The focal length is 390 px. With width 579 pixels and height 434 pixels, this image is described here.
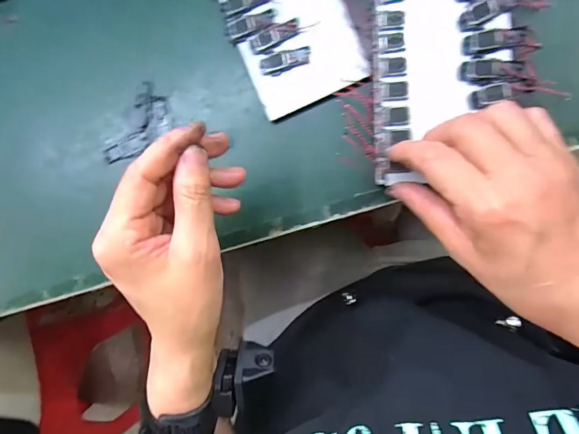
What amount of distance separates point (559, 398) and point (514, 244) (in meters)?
0.073

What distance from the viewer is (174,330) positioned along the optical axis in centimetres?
22.2

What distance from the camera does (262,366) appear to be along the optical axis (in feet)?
0.893

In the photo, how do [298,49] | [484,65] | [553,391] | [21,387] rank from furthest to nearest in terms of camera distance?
[21,387] → [298,49] → [484,65] → [553,391]

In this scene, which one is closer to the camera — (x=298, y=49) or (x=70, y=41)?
(x=298, y=49)

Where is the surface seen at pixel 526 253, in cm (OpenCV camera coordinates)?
(11.9, 1.8, 19.6)

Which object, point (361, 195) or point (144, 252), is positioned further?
point (361, 195)

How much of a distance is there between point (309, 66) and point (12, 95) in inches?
11.67

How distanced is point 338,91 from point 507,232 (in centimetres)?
15.4

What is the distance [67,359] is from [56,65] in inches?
22.22

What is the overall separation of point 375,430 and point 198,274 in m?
0.121

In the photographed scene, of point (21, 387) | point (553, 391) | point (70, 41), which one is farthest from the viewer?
point (21, 387)

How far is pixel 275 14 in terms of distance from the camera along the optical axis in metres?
0.290

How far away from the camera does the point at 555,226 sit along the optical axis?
19.5cm

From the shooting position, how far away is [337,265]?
484 mm

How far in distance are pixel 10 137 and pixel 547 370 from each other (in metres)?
0.471

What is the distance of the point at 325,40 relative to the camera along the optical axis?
11.23 inches

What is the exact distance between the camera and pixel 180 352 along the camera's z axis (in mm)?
229

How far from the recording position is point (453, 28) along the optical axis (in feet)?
0.852

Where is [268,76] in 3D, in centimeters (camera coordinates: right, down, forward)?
(-1.5, -10.5, 29.3)

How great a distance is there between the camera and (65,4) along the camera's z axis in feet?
1.235

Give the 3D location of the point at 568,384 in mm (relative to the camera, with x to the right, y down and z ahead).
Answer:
(135, 81, 189)

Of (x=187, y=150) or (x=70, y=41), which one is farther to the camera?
(x=70, y=41)
